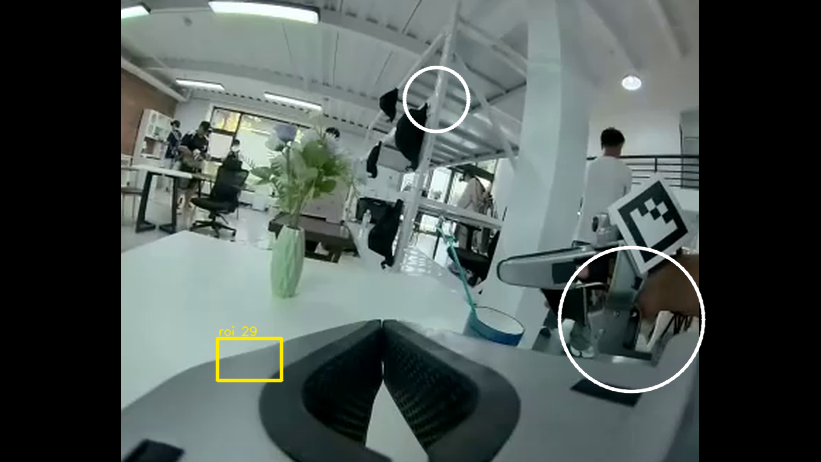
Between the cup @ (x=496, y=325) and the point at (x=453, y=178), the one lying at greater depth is the point at (x=453, y=178).
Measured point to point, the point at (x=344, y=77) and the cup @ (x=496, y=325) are 438.2 centimetres apart.
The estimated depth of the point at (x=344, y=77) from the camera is 325.5 centimetres.
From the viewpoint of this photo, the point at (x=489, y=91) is 133.1 centimetres away.
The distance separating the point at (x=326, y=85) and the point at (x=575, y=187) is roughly 458.1 centimetres.
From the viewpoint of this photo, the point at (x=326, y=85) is 359.4 centimetres away.
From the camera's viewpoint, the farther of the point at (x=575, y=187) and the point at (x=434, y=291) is the point at (x=575, y=187).
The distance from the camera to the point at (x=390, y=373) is 10.2 centimetres.
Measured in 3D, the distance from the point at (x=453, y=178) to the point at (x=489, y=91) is 314.2 centimetres.
